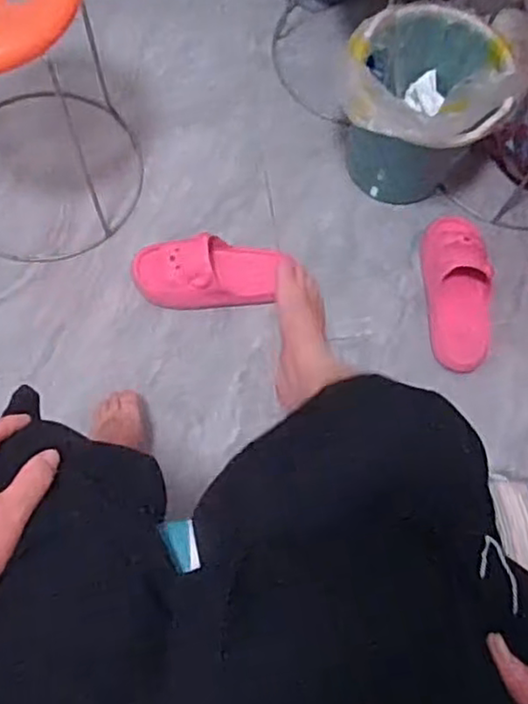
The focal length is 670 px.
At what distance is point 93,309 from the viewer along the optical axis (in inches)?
43.73

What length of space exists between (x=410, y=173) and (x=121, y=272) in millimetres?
551

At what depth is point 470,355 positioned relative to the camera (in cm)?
110.6

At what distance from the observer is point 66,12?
31.93 inches

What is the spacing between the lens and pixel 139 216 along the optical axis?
1170 mm

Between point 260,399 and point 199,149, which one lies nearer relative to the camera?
point 260,399

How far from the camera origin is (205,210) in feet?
3.915

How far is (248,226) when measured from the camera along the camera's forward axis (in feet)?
3.934

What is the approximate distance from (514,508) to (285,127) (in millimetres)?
923

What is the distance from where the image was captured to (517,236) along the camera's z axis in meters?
1.188

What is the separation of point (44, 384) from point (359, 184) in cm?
67.1

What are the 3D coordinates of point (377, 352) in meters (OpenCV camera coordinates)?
(0.185, 0.000, 1.105)

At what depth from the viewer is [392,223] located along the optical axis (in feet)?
4.043

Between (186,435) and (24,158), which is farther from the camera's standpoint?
(24,158)

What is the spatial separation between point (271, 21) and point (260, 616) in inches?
50.73

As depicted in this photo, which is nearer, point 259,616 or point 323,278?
point 259,616

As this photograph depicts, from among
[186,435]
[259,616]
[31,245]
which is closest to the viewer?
[259,616]

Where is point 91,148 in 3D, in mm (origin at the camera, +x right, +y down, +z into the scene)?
(-310, -366, 1189)

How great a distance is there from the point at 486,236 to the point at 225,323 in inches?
18.95

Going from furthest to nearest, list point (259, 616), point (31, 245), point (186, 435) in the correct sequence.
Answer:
1. point (31, 245)
2. point (186, 435)
3. point (259, 616)

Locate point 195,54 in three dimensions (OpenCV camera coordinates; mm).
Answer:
(-138, -595, 1331)

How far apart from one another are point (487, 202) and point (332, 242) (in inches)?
11.71

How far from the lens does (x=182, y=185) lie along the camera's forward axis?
1198 millimetres
